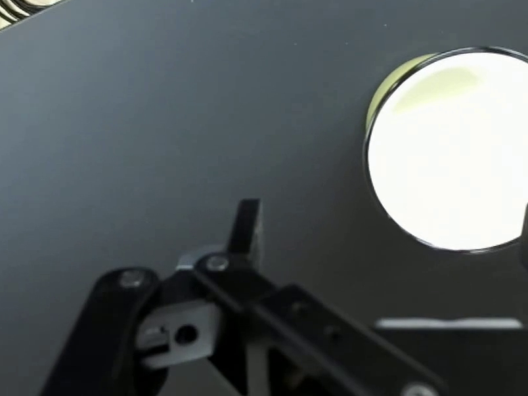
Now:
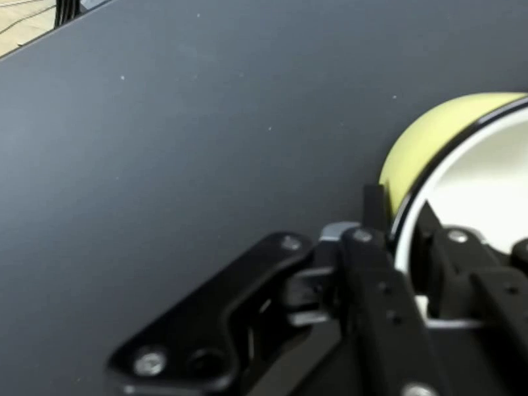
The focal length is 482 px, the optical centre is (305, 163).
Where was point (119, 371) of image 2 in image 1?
on the gripper
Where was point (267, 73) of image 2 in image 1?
[294, 3]
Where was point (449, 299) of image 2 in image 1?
on the gripper
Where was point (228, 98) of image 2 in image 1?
[266, 21]
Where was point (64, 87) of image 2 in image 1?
[148, 6]
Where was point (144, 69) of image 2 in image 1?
out of view
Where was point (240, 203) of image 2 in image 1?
[269, 98]
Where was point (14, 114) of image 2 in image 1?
[111, 24]
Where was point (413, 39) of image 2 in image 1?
out of view
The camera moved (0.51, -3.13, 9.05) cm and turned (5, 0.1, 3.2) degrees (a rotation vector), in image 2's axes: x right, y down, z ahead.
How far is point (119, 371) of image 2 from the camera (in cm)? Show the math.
Match in image 1: it moves with the camera, so can't triangulate
Depth ~ 8.0 cm
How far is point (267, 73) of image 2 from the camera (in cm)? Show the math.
Match in image 1: (294, 3)
Lens distortion: small
Corrected for the turn = (294, 3) rotated by (-5, -0.1, -3.2) degrees = (286, 49)
Parallax in y = 49 - 73 = -24 px
Pixels from centre = 49 - 163 = -114 px
Depth = (focal length * move down - pixels from centre * move ahead) / parallax = (482 * (-3.13) - (-114) * 9.05) / (-24) = (-1508.66 - (-1031.7)) / (-24) = -476.96 / (-24) = 19.9 cm
